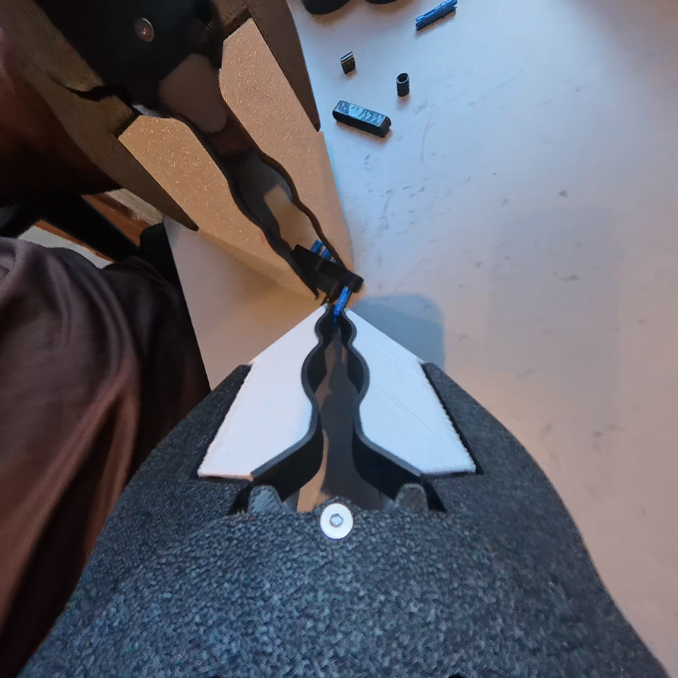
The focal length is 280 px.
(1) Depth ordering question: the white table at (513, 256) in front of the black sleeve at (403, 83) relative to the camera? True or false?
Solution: true
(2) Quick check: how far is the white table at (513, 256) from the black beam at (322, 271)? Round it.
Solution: The straight-line distance between the white table at (513, 256) and the black beam at (322, 271) is 10 cm.
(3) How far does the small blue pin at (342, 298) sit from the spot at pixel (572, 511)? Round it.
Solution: The spot at pixel (572, 511) and the small blue pin at (342, 298) sit about 13 cm from each other.
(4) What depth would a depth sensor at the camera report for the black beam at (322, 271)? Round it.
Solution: The black beam at (322, 271) sits 16 cm from the camera.
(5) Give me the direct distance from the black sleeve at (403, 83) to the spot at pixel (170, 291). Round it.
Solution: Taking depth into account, the black sleeve at (403, 83) and the spot at pixel (170, 291) are 27 cm apart.
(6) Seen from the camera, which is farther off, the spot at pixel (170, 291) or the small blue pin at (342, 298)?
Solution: As for the spot at pixel (170, 291) and the small blue pin at (342, 298), the farther away is the spot at pixel (170, 291).
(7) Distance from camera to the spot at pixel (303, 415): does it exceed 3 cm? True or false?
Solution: true
